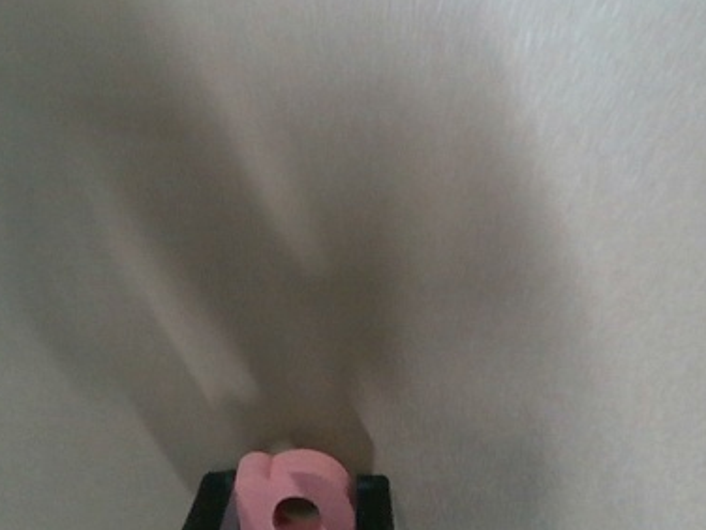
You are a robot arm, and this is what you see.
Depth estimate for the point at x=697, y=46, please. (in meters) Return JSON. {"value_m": 0.132}
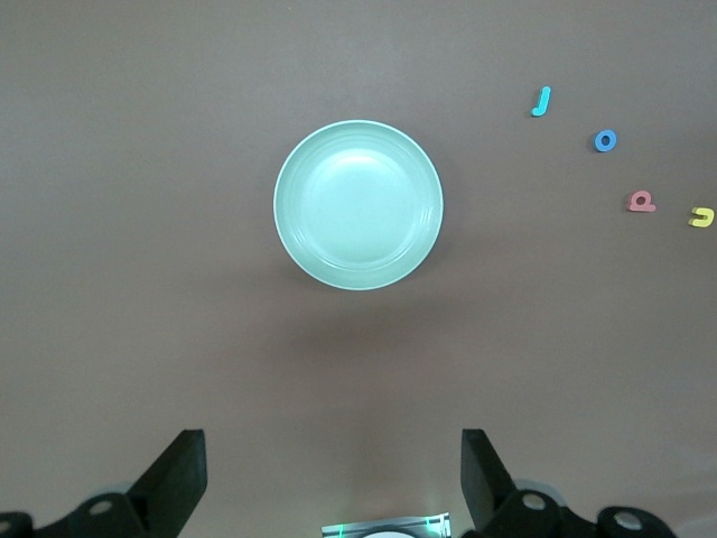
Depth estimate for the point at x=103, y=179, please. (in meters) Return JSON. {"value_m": 0.516}
